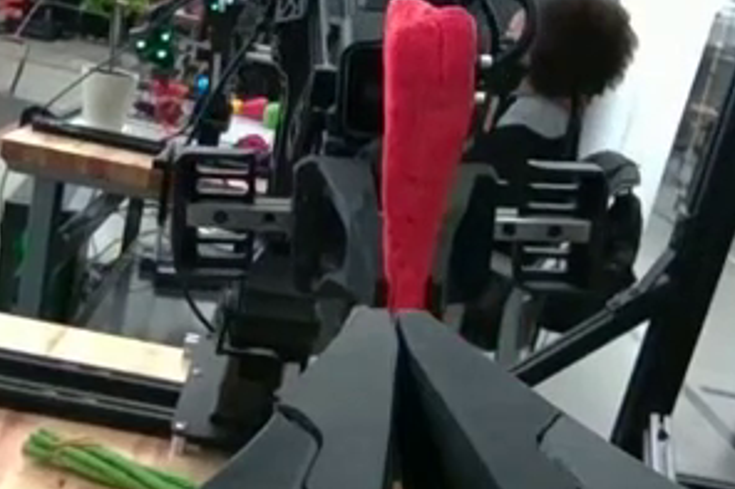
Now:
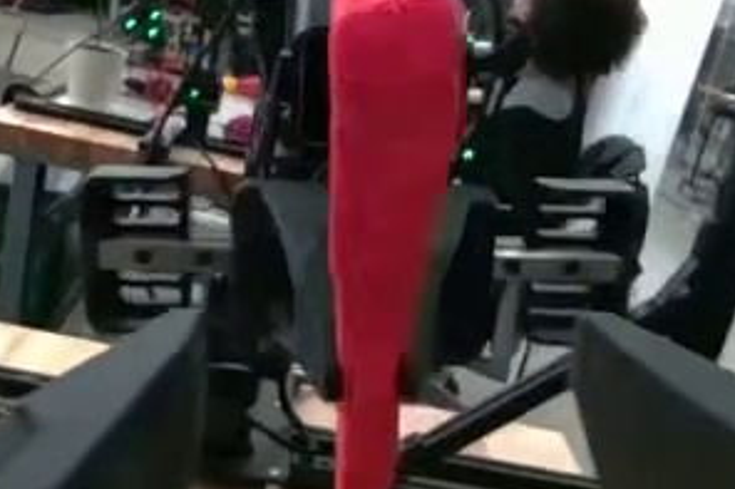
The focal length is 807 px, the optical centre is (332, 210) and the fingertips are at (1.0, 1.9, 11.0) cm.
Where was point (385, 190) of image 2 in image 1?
[421, 154]
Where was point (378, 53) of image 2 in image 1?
[420, 56]
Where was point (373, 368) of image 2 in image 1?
[409, 286]
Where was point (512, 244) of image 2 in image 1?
[509, 213]
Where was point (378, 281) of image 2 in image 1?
[415, 220]
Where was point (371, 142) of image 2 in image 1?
[414, 118]
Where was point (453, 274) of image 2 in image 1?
[462, 228]
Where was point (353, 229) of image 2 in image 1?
[398, 179]
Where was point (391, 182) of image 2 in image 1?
[425, 148]
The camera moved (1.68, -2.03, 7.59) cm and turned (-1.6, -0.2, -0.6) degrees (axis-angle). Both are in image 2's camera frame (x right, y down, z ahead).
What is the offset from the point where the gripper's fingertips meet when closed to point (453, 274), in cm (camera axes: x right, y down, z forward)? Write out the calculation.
Same point in image 1: (462, 228)
Lens distortion: small
Corrected for the turn = (462, 228) rotated by (1.6, 0.2, 0.6) degrees = (465, 207)
Disparity in y = 207 - 274 = -67 px
Pixels from centre = 207 - 210 = -3 px
Depth = (focal length · move down - pixels from centre · move ahead) / disparity = (807 · (-2.03) - (-3) · 7.59) / (-67) = (-1638.21 - (-22.77)) / (-67) = -1615.44 / (-67) = 24.1 cm
Right of the camera = (x - centre x) · depth / focal length = (453 - 332) · 24.1 / 807 = 3.6 cm
Down from the camera = (y - centre y) · depth / focal length = (274 - 210) · 24.1 / 807 = 1.9 cm
Offset = (right, down, depth) - fingertips = (3.6, 1.9, 24.1) - (1.0, 1.9, 11.0) = (2.6, 0.0, 13.1) cm
Between the fingers? no
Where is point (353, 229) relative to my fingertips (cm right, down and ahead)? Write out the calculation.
Same point in image 1: (398, 179)
Lens distortion: small
Corrected for the turn = (398, 179) rotated by (1.6, 0.2, 0.6) degrees = (401, 157)
Disparity in y = 157 - 229 = -72 px
Pixels from centre = 157 - 210 = -53 px
Depth = (focal length · move down - pixels from centre · move ahead) / disparity = (807 · (-2.03) - (-53) · 7.59) / (-72) = (-1638.21 - (-402.27)) / (-72) = -1235.94 / (-72) = 17.2 cm
Right of the camera = (x - centre x) · depth / focal length = (353 - 332) · 17.2 / 807 = 0.4 cm
Down from the camera = (y - centre y) · depth / focal length = (229 - 210) · 17.2 / 807 = 0.4 cm
Offset = (right, down, depth) - fingertips = (0.4, 0.4, 17.2) - (1.0, 1.9, 11.0) = (-0.6, -1.5, 6.2) cm
Between the fingers? no
